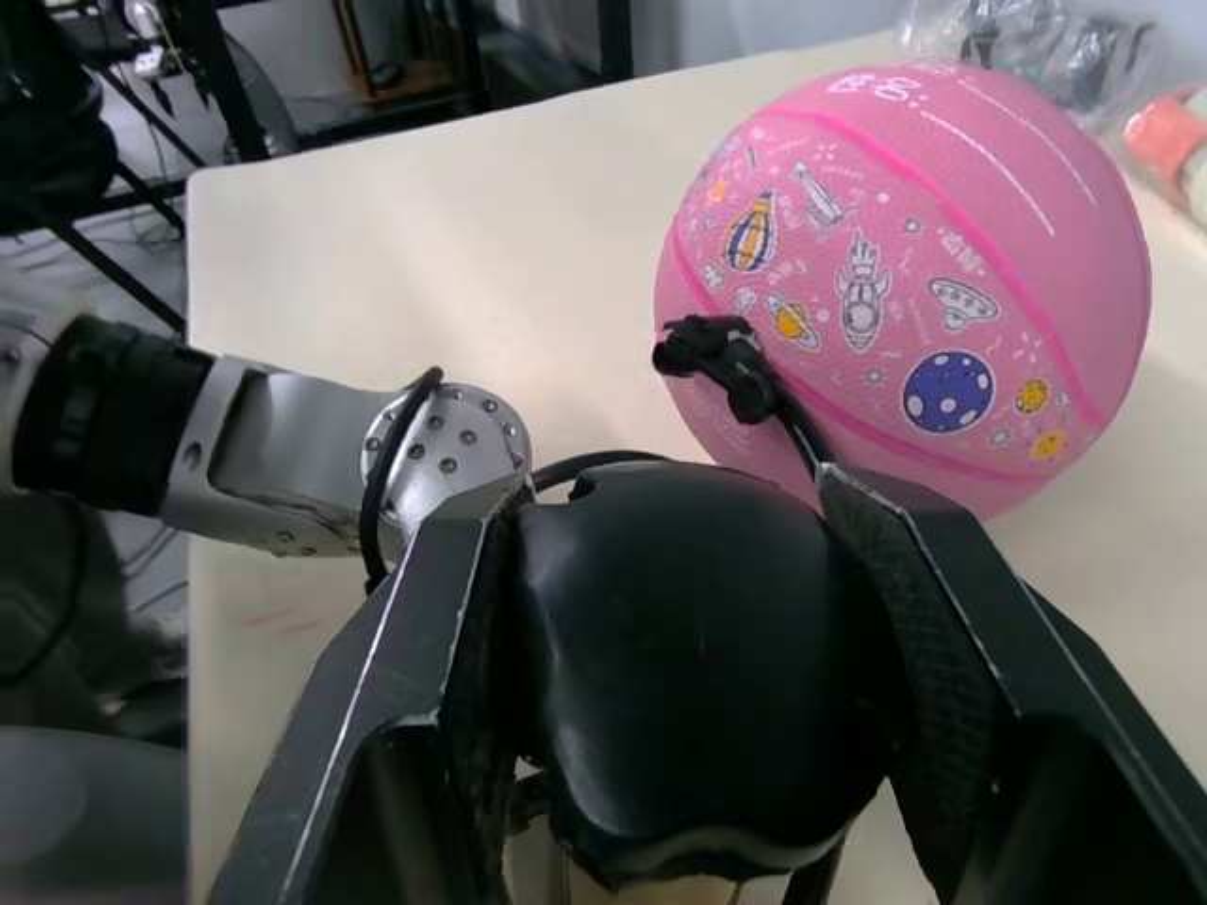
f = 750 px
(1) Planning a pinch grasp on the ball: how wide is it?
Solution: around 155 millimetres
